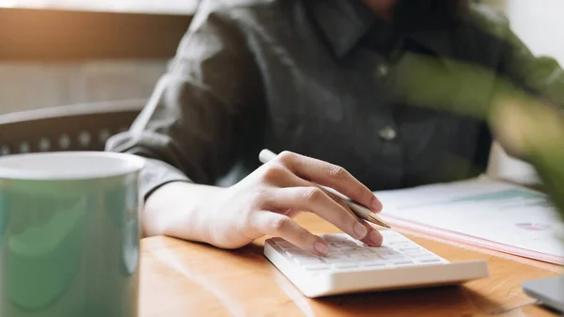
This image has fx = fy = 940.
Determine the additional camera distance of the point at [319, 140] over the point at [340, 217].
A. 25.0 in B. 40.0 in C. 9.7 in D. 15.6 in
D
Can you tell how far the pen near [346, 199] is from the camera?
A. 48.2 in B. 19.1 in C. 30.3 in
C
which is deeper the white calculator near [368, 266] or the point at [86, 237]
A. the point at [86, 237] B. the white calculator near [368, 266]
B
